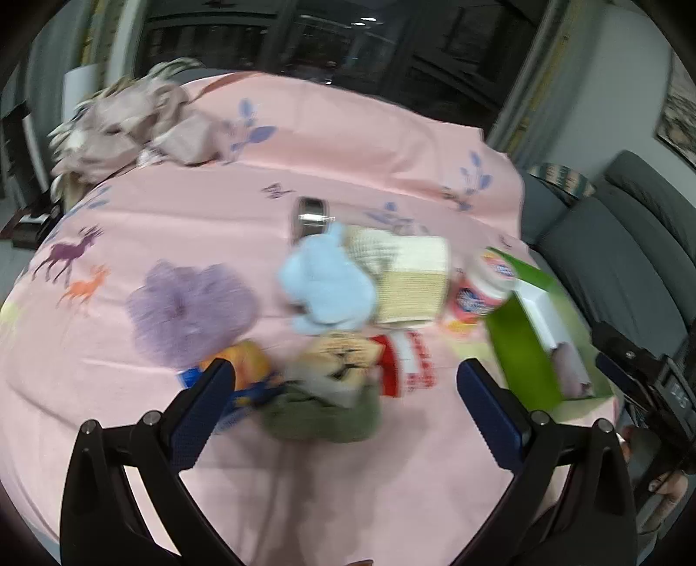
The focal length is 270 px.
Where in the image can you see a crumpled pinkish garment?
[131, 131]

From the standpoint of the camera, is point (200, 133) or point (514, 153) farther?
point (514, 153)

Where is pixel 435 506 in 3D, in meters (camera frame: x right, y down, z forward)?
(0.072, 0.184, 0.156)

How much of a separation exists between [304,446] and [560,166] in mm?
1334

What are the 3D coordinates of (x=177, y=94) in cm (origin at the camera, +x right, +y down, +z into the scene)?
(-32.2, -35.7, 32.4)

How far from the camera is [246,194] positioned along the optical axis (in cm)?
39.2

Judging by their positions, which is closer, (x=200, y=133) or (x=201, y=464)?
(x=201, y=464)

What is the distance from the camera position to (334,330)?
9.36 inches

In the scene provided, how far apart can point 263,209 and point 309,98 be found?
1.038ft

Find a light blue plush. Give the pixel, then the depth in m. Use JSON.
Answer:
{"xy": [326, 279], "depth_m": 0.210}

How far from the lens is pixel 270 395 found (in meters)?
0.18

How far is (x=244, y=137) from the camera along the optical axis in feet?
1.57

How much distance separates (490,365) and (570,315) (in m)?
0.23

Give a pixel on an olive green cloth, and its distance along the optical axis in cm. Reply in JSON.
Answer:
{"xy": [322, 414], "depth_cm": 16.9}

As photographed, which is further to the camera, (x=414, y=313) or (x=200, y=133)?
(x=200, y=133)

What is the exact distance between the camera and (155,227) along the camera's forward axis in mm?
275

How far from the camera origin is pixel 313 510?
13.8 cm

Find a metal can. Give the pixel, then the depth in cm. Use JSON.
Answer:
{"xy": [311, 216], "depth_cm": 31.0}

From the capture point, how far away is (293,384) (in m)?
0.18

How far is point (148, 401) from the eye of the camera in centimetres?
15.1

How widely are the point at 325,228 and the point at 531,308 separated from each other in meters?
0.42
